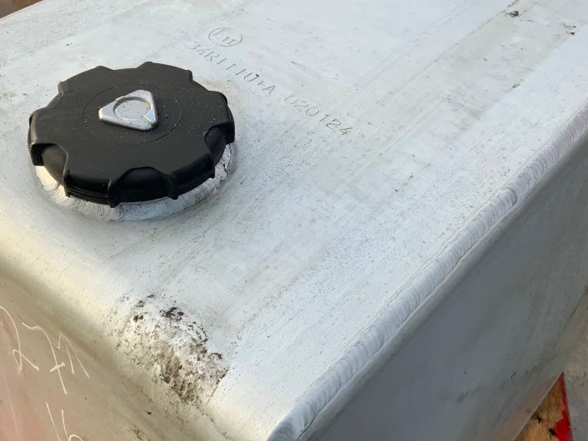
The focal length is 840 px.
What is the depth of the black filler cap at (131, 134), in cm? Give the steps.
Opposite edges: (28, 134), (235, 134)
True span ≈ 10.4 cm
Span in the image = 235 − 28 = 207 px
Depth = focal length × true span ÷ span in the image = 840 × 10.4 ÷ 207 = 42.2 cm
